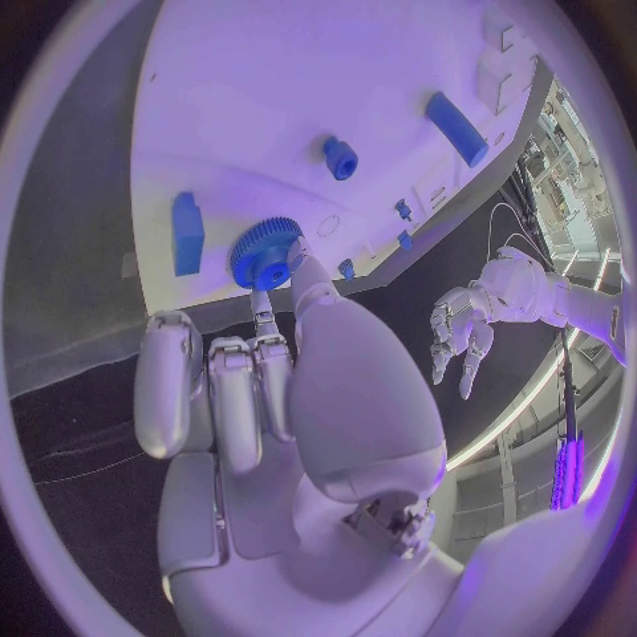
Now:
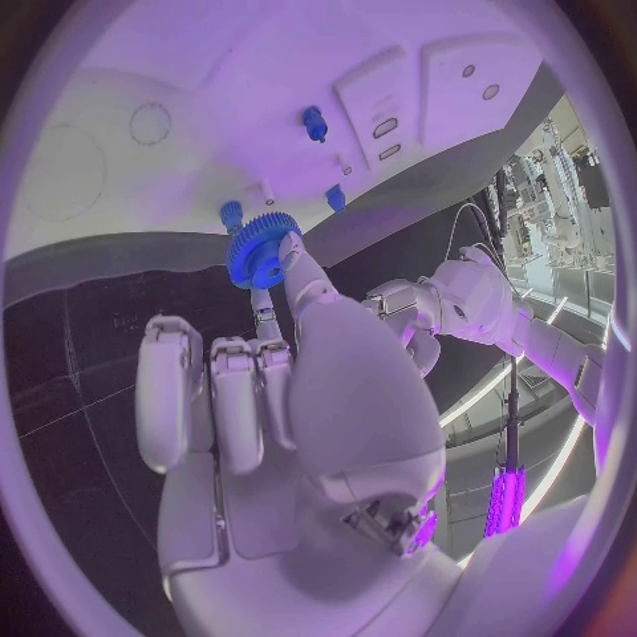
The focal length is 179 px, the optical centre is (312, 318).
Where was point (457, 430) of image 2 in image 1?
[523, 426]
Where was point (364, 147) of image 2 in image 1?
[424, 206]
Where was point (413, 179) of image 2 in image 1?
[452, 203]
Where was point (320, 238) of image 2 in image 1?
[386, 265]
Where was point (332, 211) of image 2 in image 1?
[398, 245]
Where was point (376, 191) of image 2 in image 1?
[427, 222]
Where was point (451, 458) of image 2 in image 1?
[518, 457]
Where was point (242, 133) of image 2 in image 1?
[365, 221]
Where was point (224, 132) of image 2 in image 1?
[357, 222]
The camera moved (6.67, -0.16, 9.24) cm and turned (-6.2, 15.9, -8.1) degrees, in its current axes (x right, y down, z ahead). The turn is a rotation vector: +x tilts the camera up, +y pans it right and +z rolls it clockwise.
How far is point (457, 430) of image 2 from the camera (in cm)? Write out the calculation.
In image 1: (523, 426)
Lens distortion: too large to triangulate
Depth: about 223.3 cm
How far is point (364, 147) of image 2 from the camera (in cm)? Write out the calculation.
In image 1: (424, 206)
Lens distortion: too large to triangulate
Depth: about 13.4 cm
